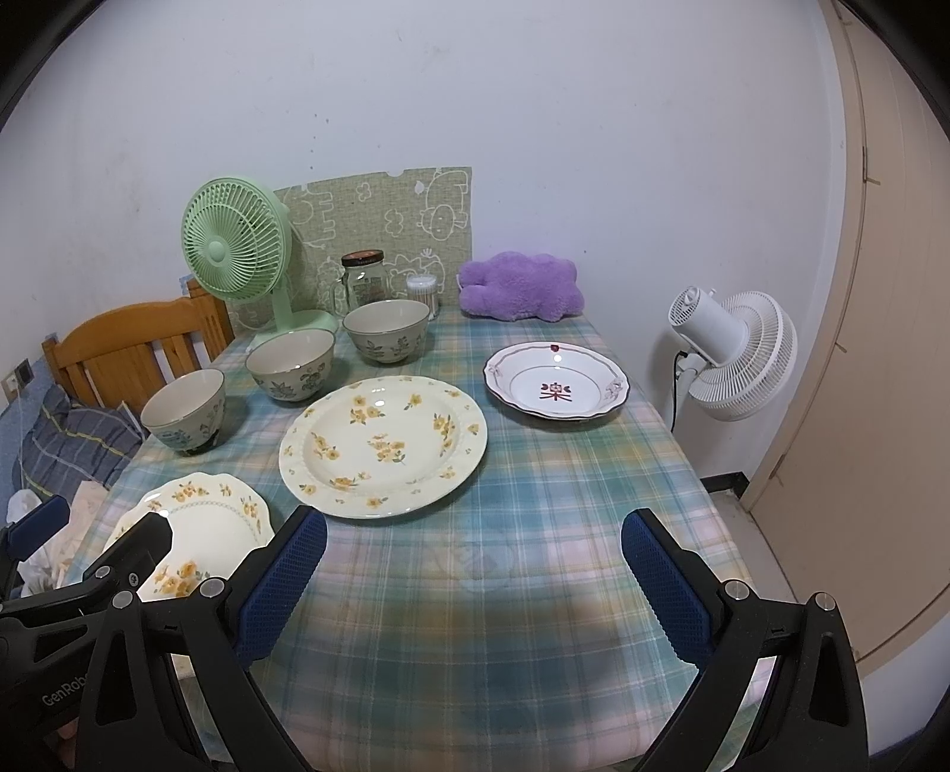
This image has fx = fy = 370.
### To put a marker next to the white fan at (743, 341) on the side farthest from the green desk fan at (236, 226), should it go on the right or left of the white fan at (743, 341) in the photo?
right

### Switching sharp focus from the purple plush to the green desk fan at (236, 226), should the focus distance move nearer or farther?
nearer

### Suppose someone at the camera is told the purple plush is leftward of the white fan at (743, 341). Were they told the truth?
yes

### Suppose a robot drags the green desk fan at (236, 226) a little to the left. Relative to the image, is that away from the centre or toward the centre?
away from the centre

